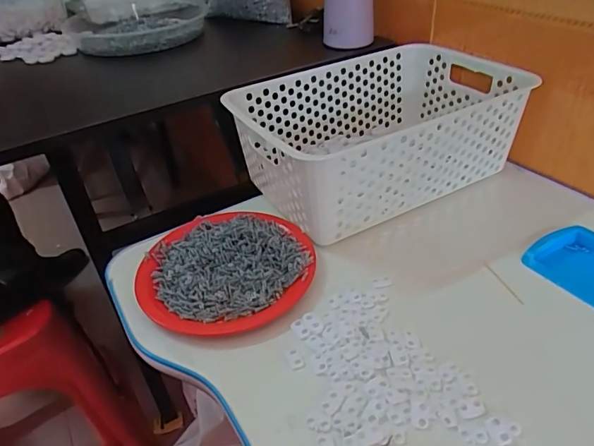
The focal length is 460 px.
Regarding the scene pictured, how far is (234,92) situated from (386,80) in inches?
8.46

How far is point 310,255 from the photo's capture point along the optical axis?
1.441 feet

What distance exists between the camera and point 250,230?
18.22 inches

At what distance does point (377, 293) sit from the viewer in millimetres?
411

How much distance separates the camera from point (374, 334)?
1.230 feet

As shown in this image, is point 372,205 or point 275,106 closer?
point 372,205

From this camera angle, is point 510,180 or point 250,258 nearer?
point 250,258

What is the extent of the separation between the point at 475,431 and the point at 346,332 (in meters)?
0.117

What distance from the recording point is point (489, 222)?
1.549ft

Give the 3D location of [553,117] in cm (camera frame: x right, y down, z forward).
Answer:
(28.2, -11.6, 50.4)

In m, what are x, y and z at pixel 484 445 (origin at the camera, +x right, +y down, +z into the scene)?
(0.121, 0.144, 0.297)

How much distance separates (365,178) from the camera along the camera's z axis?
1.372 ft

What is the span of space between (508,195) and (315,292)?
25.5cm

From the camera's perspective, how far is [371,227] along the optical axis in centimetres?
48.2

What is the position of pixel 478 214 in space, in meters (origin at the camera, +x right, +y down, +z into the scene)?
(0.191, -0.009, 0.483)

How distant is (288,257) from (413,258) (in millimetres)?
121

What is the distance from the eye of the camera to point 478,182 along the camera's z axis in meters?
0.535

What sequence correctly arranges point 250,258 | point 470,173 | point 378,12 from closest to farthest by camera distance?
1. point 250,258
2. point 470,173
3. point 378,12

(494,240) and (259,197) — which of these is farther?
(259,197)

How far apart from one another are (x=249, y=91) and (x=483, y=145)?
0.270 meters

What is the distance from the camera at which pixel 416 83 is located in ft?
2.074

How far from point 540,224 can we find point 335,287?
0.738 ft

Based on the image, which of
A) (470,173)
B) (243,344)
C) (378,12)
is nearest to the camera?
(243,344)
